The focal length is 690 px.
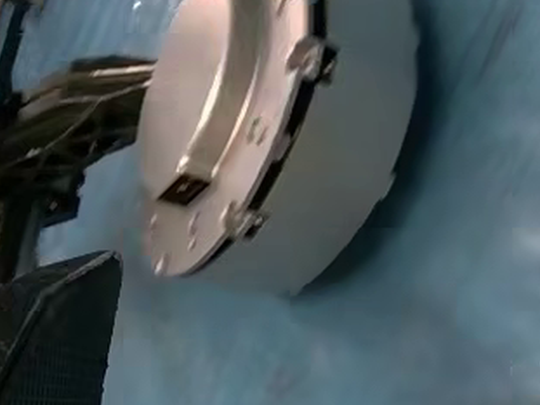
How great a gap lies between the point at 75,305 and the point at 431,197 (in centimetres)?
9.0

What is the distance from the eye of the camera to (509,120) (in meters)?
0.136

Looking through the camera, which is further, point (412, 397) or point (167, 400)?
point (167, 400)

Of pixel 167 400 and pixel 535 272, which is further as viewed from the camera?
pixel 167 400

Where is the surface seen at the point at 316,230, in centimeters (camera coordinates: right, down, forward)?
(1.0, 0.6, 14.7)

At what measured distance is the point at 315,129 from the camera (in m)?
0.134

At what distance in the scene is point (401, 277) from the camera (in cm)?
15.1

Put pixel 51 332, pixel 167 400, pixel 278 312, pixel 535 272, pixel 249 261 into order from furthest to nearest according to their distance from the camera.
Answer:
pixel 167 400 > pixel 278 312 > pixel 249 261 > pixel 535 272 > pixel 51 332

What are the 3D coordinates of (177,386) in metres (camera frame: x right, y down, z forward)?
(-0.031, 0.062, 0.231)

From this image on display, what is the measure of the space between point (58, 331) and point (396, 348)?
8.9cm

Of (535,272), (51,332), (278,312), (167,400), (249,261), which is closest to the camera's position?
(51,332)

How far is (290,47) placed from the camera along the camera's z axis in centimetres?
13.5

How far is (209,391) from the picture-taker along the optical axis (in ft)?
0.693

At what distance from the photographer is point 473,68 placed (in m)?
0.148

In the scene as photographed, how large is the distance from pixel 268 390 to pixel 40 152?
9.8cm

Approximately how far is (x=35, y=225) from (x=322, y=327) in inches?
4.35

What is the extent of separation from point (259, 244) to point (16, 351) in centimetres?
8.1

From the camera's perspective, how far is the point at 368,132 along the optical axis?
0.461 feet

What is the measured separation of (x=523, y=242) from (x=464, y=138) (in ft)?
0.095

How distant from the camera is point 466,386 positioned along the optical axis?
13.0 cm

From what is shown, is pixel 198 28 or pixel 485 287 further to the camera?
pixel 198 28

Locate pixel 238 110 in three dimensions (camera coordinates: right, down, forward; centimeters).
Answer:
(-0.7, -1.9, 14.6)

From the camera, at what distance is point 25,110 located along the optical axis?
0.686ft
